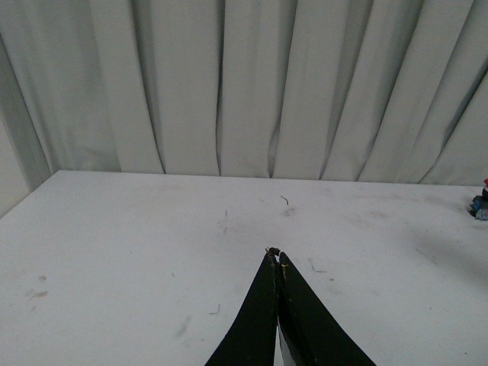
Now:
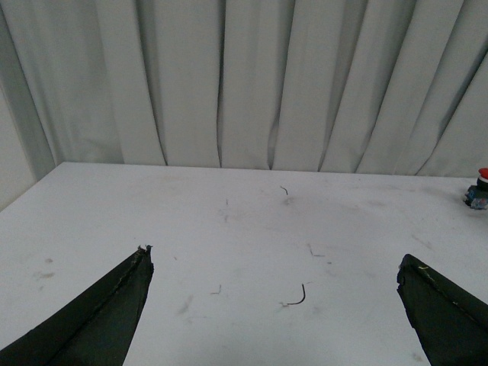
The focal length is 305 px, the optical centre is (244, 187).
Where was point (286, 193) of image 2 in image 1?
[287, 203]
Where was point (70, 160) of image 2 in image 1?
[66, 168]
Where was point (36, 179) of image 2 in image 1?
[30, 189]
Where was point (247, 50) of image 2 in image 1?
[247, 58]
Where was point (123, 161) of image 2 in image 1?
[120, 169]
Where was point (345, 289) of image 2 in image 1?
[347, 308]
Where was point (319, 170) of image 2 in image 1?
[320, 178]
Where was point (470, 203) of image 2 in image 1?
[475, 214]
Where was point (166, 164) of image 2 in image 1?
[164, 172]
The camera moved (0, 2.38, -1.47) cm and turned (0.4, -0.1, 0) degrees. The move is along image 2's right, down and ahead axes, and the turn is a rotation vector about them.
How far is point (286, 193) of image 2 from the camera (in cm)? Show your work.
Same point in image 1: (287, 203)
Lens distortion: small
Corrected for the turn = (287, 203) rotated by (-0.4, 0.1, 0) degrees = (288, 205)
Parallax in y = 205 - 193 = 12 px
Pixels from centre = 205 - 187 = 18 px
Depth = (focal length * move down - pixels from centre * move ahead) / parallax = (305 * 2.38 - 18 * (-1.47)) / 12 = (725.9 - (-26.46)) / 12 = 752.36 / 12 = 62.7 cm
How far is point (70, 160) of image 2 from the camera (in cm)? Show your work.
Same point in image 1: (66, 168)
Lens distortion: small
Corrected for the turn = (66, 168) rotated by (-0.4, 0.1, 0) degrees = (67, 170)
Parallax in y = 170 - 160 = 10 px
Pixels from centre = 170 - 187 = -17 px
Depth = (focal length * move down - pixels from centre * move ahead) / parallax = (305 * 2.38 - (-17) * (-1.47)) / 10 = (725.9 - 24.99) / 10 = 700.91 / 10 = 70.1 cm
